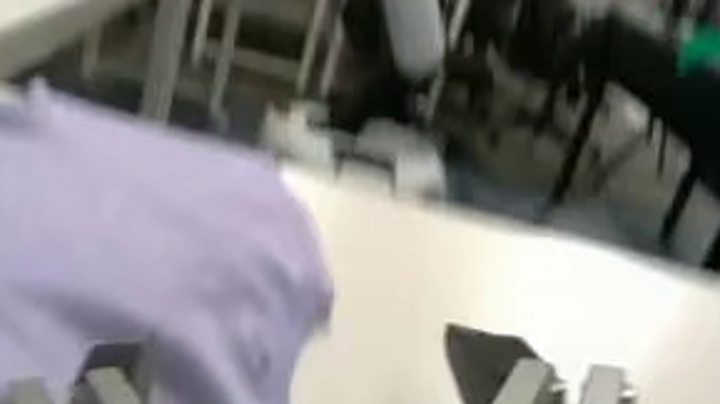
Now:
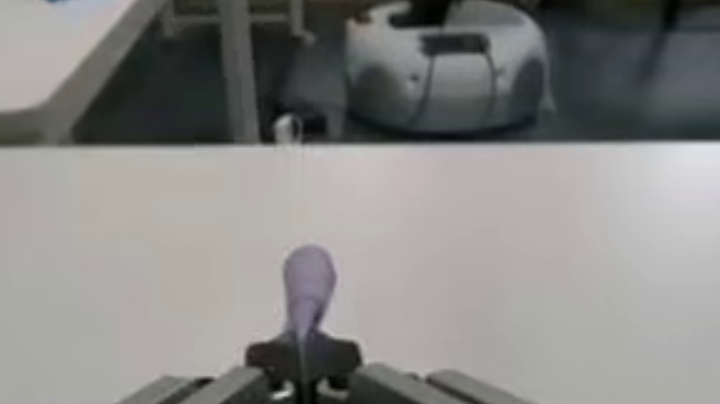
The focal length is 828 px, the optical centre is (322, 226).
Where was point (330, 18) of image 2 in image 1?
[248, 106]
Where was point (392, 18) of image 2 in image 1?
[309, 120]
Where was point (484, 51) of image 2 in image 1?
[390, 168]
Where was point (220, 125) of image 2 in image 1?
hidden
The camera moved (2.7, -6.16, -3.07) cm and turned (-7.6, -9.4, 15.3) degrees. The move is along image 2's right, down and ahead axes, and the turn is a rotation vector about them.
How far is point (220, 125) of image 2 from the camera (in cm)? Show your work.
Same point in image 1: hidden, so can't triangulate
Depth ~ 249.7 cm
